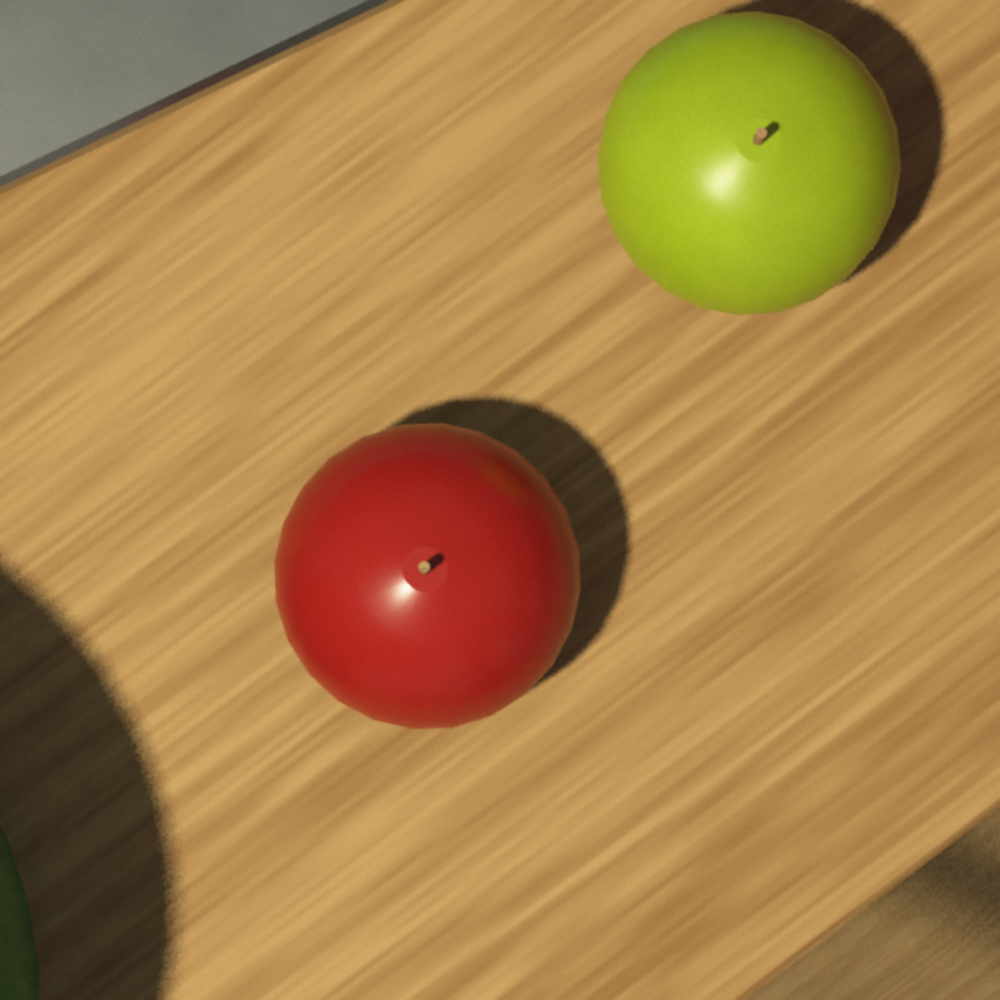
camera-to-surface at [615, 164] distance - 864 millimeters
camera range to the surface at [527, 103] - 914 millimeters
Euclidean distance the surface at [741, 282] to the surface at [765, 776] - 126 millimeters
estimated depth of the surface at [765, 776] - 902 millimeters
the surface at [775, 46] observed depth - 855 millimeters
the surface at [741, 282] depth estimate - 860 millimeters
